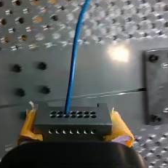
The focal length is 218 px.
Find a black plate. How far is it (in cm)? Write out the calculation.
Position in the image: (164, 86)
Edges: (162, 48), (163, 124)
Apparent span = sqrt((163 - 162)^2 + (124 - 48)^2) = 76 px
True span: about 10.0 cm
Distance = focal length * true span / apparent span = 218 * 10.0 / 76 = 28.7 cm
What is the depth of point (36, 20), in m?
0.256
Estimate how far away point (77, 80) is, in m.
0.275
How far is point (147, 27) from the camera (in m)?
0.275
